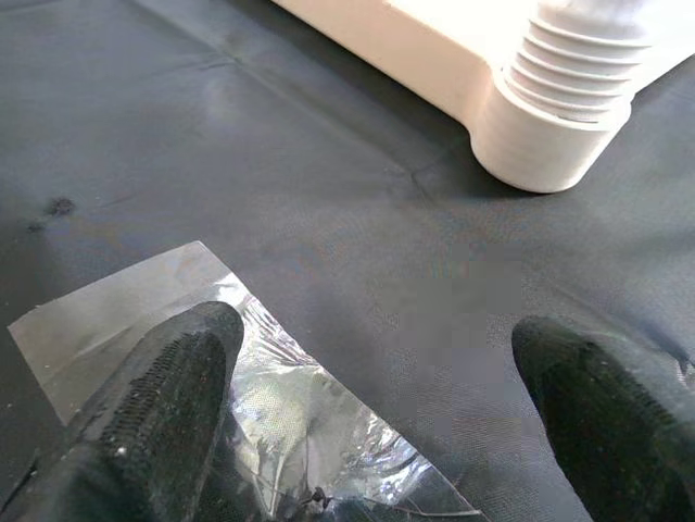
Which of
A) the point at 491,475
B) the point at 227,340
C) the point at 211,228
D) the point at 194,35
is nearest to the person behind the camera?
the point at 227,340

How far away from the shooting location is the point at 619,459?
0.066 m

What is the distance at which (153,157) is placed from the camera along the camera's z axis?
19.8 centimetres

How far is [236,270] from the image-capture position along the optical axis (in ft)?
0.533

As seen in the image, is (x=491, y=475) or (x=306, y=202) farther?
(x=306, y=202)

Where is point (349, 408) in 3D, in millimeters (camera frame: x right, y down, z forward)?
(0, 42, 129)

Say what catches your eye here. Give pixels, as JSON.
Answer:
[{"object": "clear plastic wrapper", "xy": [272, 404]}]

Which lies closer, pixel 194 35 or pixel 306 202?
pixel 306 202

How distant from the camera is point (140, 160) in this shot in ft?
0.640

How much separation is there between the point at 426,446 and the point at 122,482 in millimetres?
89

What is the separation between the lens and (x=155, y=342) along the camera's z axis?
2.96 inches

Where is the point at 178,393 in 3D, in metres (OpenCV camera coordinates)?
(-0.027, 0.021, 0.069)

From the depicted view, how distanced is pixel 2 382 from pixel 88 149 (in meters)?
0.115

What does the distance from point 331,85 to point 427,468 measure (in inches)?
7.94

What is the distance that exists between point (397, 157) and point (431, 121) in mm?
36

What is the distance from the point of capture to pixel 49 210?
0.563ft

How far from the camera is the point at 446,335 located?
0.155m

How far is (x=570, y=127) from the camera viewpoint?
17.0 centimetres
